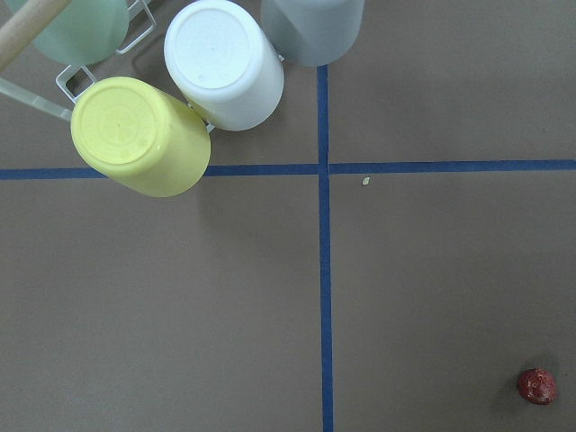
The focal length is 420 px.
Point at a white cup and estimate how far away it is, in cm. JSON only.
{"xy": [222, 62], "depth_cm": 23.7}
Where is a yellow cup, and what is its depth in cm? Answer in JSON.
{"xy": [139, 135], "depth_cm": 23.6}
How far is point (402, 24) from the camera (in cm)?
38.8
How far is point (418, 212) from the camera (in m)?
0.388
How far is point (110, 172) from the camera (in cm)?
23.8
